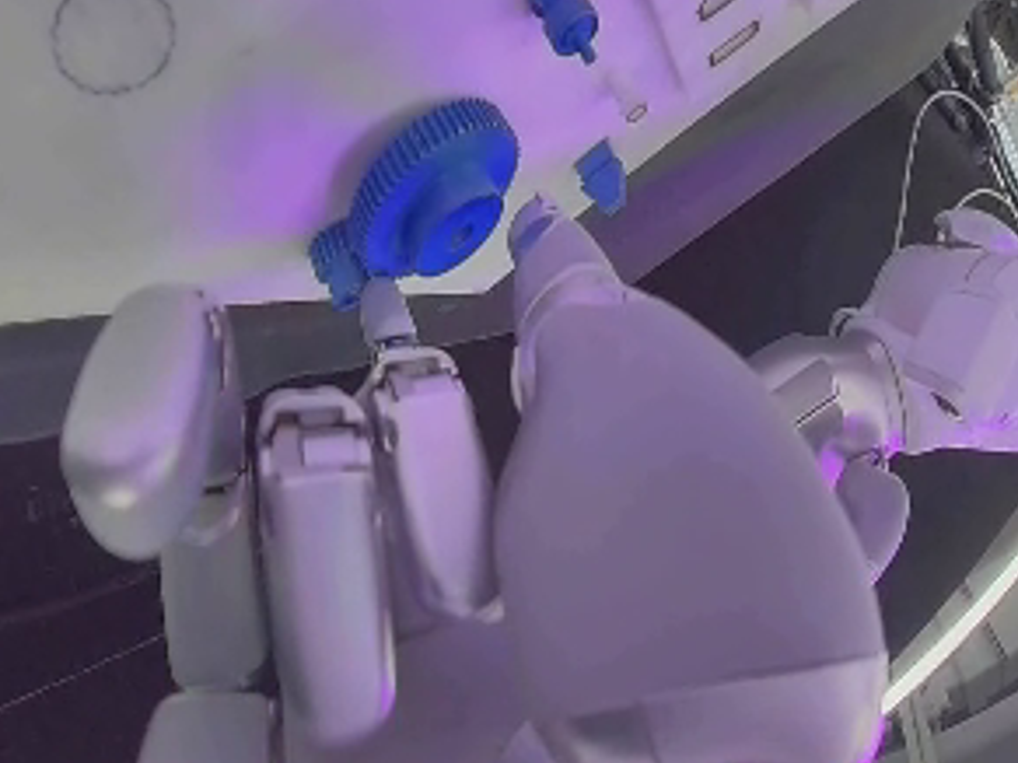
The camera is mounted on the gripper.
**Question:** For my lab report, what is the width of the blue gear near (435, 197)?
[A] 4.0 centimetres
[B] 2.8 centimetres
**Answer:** A

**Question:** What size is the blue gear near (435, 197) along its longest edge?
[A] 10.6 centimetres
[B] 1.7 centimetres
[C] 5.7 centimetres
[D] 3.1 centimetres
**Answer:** C

